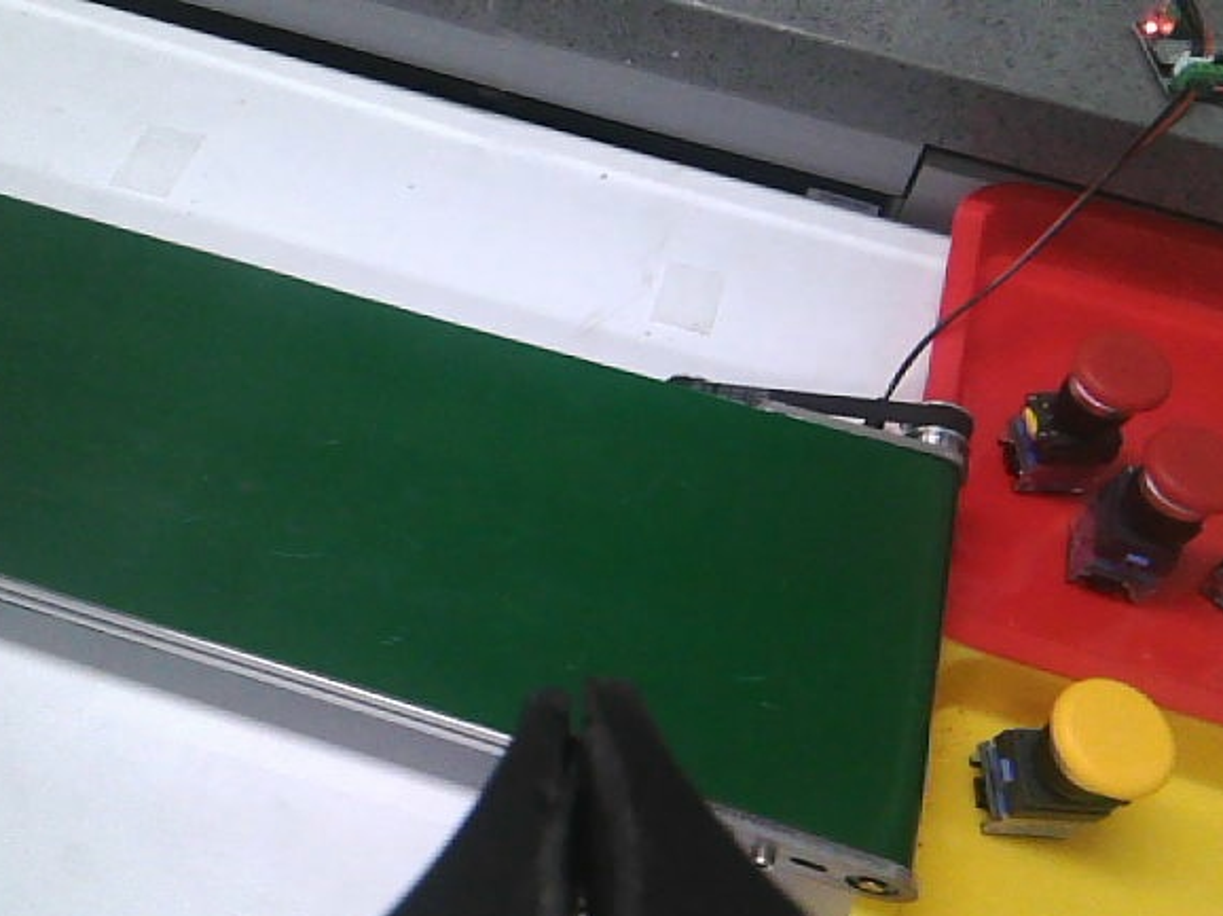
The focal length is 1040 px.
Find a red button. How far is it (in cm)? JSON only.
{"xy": [1198, 477], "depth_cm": 37.5}
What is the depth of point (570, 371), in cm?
39.2
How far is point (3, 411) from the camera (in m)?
0.369
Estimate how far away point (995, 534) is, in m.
0.446
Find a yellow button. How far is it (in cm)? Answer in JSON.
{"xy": [1109, 735], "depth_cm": 32.6}
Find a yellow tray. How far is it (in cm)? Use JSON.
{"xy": [1126, 914], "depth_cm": 37.2}
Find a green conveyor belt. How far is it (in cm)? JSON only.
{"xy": [384, 498], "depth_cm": 36.1}
